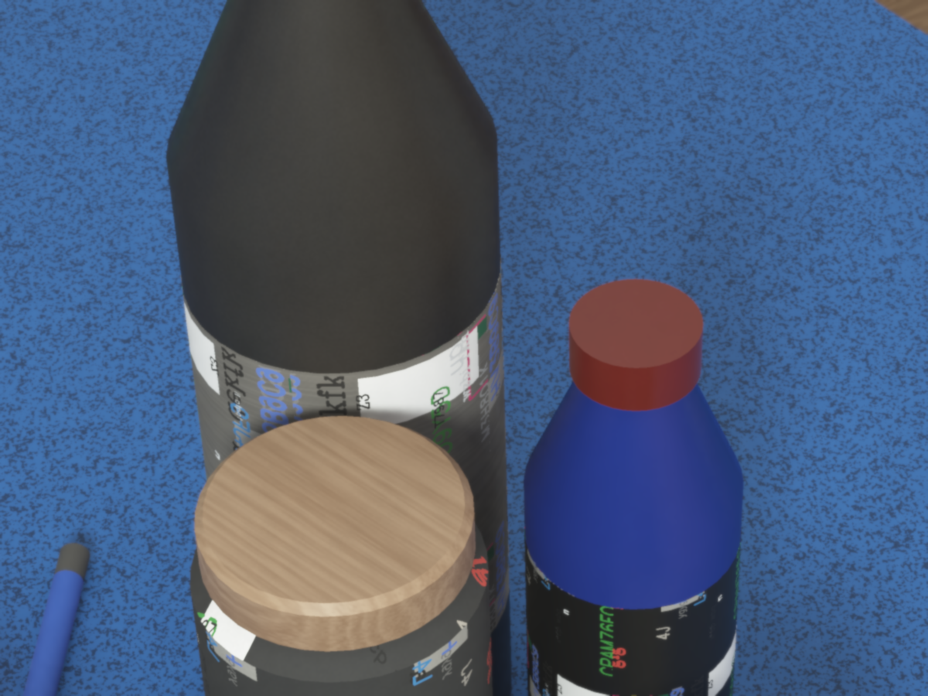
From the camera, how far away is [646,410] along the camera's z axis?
0.62 metres

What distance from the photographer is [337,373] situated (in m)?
0.64

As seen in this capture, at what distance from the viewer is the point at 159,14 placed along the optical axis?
1005 mm

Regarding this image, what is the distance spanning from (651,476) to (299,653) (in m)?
0.09

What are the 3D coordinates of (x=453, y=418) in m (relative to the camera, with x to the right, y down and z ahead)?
(-0.002, 0.017, 0.662)

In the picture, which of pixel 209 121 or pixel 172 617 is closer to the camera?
pixel 209 121

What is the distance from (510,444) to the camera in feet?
2.74

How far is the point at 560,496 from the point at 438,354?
4.3cm

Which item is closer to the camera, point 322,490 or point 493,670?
point 322,490

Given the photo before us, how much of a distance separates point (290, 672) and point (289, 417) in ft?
0.23

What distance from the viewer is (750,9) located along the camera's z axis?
1.00m

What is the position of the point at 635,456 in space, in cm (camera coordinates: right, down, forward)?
(3.9, 2.4, 63.3)

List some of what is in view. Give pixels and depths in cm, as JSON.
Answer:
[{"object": "jar", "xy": [340, 567], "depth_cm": 60.3}]

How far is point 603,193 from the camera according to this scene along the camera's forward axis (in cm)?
92.2

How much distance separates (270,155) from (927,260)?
0.34 meters

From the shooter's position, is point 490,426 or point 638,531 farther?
point 490,426

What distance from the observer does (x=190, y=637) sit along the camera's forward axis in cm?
78.2

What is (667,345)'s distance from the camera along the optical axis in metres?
0.62
